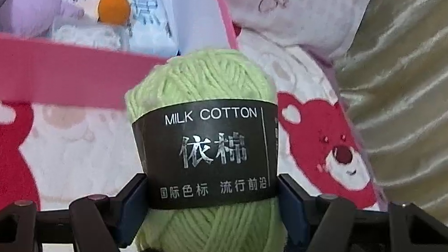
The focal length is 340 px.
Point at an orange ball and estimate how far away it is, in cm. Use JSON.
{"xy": [115, 6], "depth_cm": 36.8}
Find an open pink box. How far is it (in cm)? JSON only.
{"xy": [48, 69], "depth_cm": 26.3}
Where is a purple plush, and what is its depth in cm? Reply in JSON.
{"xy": [30, 6], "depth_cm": 31.1}
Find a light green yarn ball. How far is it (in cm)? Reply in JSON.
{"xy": [202, 82], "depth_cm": 13.4}
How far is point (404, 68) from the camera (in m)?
0.809
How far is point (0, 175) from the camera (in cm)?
25.9
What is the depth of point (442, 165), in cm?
65.6
